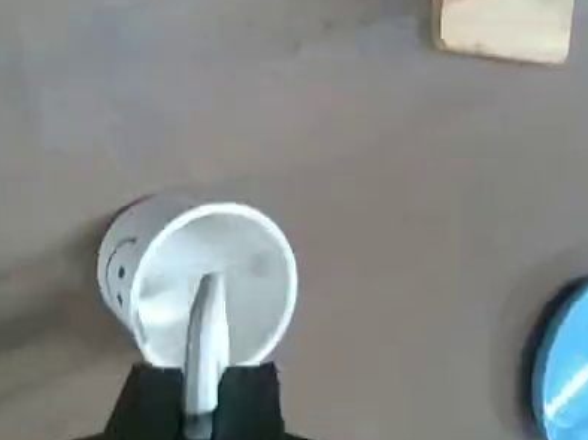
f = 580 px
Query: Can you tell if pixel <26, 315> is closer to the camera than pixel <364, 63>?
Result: yes
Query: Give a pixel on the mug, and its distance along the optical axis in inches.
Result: <258, 273>, 13.2 in
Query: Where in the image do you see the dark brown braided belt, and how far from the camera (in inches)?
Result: no dark brown braided belt in this image
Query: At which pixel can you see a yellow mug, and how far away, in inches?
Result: not visible
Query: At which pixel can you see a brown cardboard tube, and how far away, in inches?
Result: brown cardboard tube not visible
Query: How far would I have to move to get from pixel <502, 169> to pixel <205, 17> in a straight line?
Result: about 12.0 in
